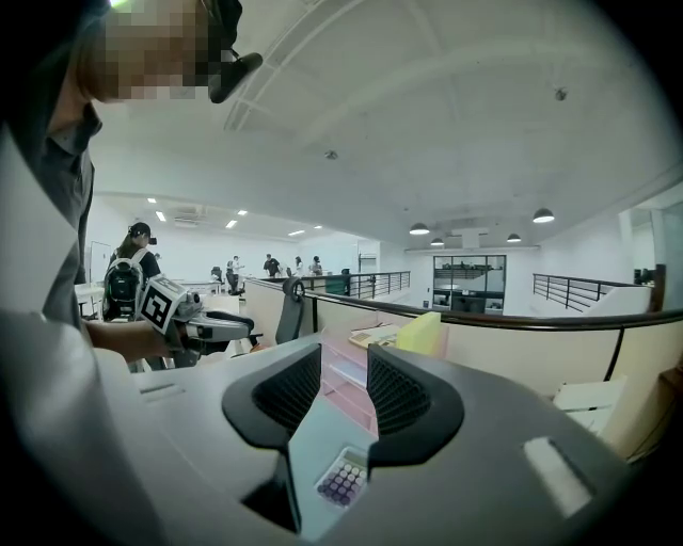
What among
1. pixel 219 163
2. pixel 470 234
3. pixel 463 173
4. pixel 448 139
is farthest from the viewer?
pixel 470 234

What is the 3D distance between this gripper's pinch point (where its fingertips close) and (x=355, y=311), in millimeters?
913

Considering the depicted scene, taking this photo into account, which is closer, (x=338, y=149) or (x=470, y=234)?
(x=338, y=149)

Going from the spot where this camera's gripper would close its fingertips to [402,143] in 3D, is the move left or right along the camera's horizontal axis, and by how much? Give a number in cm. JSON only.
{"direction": "right", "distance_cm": 115.9}

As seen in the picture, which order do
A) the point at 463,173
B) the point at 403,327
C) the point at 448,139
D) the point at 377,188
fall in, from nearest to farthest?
the point at 403,327, the point at 448,139, the point at 463,173, the point at 377,188

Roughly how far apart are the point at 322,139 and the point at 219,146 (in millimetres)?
1810

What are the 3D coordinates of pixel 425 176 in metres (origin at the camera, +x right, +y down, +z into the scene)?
(2.025, -2.200, 3.398)

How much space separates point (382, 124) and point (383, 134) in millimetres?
240

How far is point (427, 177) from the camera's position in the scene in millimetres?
3432

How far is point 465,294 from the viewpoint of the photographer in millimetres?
6227

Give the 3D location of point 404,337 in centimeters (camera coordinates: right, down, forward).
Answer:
(15.3, 17.6, 36.1)

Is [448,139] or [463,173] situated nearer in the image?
[448,139]

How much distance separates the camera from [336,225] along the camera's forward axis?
379.1cm

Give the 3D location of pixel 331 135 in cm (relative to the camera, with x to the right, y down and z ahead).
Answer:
(-21.1, -239.0, 247.5)

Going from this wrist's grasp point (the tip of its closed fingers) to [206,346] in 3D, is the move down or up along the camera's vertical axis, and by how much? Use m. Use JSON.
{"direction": "down", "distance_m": 0.087}

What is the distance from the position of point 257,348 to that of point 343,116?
3.233 m

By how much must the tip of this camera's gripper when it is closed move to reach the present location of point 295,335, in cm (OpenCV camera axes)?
(-31.2, 41.3, 89.3)

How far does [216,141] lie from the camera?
5.673 feet

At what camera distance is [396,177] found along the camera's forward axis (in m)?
3.602

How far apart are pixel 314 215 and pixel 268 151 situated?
1535mm

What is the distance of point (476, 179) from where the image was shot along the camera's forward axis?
306.7 centimetres

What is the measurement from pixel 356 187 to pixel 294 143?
80.06 inches

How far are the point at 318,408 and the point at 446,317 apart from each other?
642 mm

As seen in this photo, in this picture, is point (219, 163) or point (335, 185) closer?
point (219, 163)

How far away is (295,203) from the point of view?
293.8cm

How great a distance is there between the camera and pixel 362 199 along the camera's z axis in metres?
4.320

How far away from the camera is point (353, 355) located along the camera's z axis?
1.389 ft
